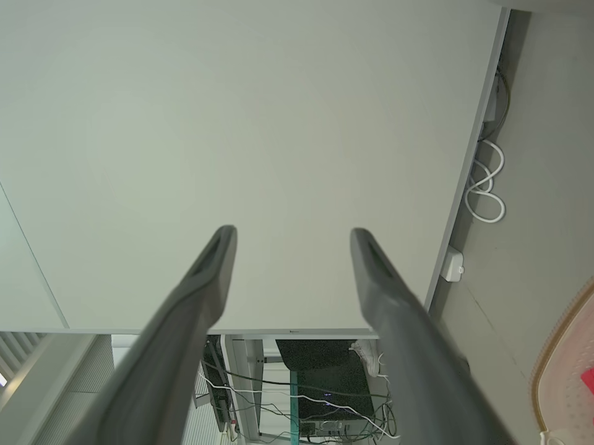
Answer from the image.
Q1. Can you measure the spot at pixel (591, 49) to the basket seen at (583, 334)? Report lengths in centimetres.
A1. 46.2 cm

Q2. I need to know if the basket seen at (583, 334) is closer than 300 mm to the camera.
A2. no

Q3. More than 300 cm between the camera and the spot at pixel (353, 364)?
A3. no

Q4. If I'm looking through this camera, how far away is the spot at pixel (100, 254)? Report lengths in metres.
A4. 0.836 m

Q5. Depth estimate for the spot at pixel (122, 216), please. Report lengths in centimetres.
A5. 77.6 cm

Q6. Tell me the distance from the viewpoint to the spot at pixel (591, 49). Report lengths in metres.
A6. 0.475 m

